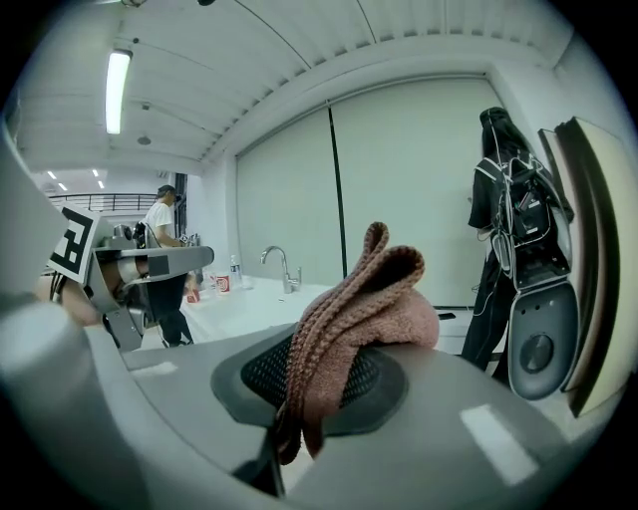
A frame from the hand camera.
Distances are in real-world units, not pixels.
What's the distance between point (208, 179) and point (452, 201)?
3.57 m
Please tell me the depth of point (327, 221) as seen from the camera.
1.41 m
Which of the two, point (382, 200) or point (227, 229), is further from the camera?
point (227, 229)
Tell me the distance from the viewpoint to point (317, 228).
1.48 m
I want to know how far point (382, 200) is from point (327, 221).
0.53 m
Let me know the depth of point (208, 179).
2.34 m
